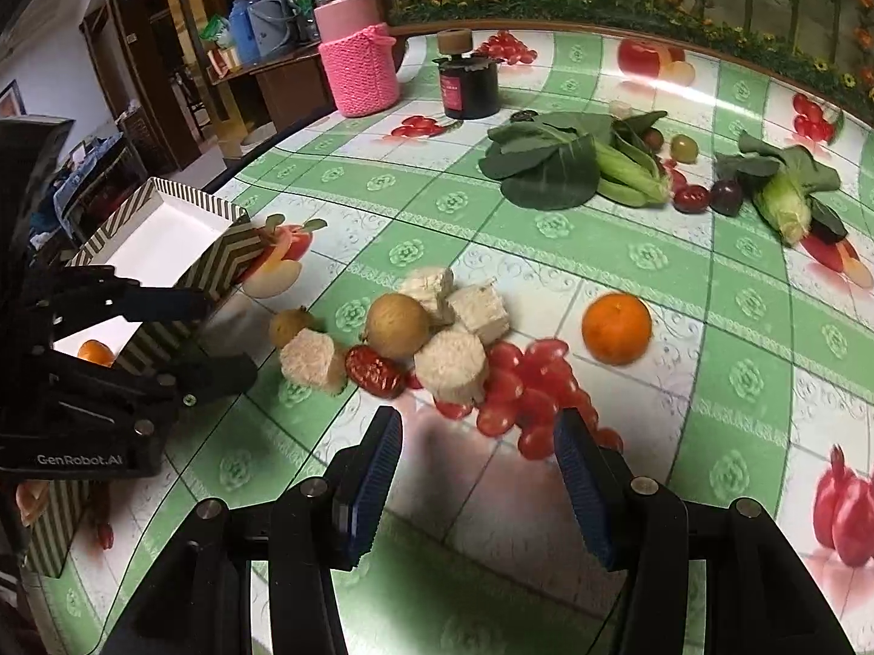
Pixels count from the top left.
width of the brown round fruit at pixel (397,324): 2.5 cm
